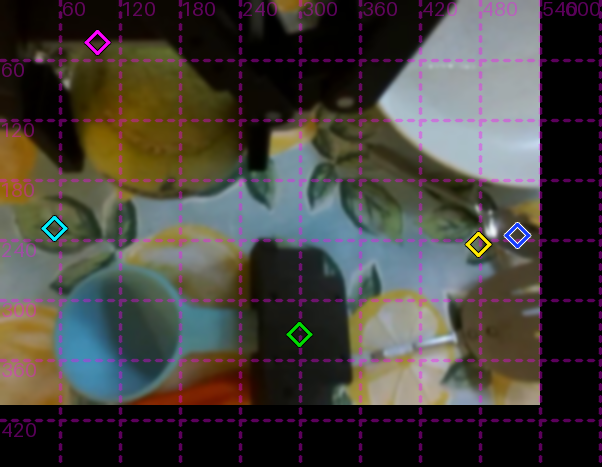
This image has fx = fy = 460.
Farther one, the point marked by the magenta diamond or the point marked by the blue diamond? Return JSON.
{"result": "point marked by the blue diamond"}

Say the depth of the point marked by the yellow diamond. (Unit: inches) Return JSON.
{"result_in": 12.1}

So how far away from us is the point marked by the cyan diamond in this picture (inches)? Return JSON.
{"result_in": 11.1}

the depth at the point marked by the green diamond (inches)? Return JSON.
{"result_in": 9.2}

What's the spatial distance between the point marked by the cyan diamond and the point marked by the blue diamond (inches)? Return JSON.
{"result_in": 11.4}

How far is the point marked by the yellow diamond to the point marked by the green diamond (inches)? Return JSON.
{"result_in": 5.9}

